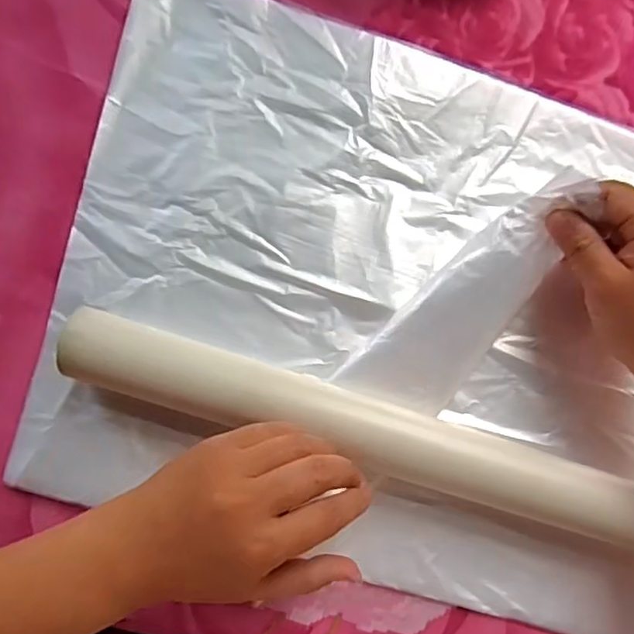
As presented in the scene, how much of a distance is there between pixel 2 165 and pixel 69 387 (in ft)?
0.425

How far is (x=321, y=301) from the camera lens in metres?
0.356

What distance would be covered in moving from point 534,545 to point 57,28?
1.343 ft

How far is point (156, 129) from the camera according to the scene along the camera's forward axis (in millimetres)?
369

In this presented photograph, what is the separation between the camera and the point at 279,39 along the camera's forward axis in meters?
0.377

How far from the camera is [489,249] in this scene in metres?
0.327

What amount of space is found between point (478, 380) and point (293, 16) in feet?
0.769

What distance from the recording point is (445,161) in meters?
0.365

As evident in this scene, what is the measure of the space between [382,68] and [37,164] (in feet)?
0.667

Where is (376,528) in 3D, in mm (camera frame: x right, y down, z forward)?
(37, 130, 333)

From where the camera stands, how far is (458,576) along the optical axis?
325mm

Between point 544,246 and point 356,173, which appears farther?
point 356,173

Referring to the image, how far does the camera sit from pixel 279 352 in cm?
35.1

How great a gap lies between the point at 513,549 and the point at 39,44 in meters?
0.401

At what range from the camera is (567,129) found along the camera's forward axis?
1.198 ft

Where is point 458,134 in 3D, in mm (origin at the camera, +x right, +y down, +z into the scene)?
(87, -101, 366)

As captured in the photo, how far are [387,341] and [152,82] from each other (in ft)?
0.636

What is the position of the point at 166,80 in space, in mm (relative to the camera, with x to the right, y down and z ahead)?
(-79, -124, 371)

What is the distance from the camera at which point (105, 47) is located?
1.249ft
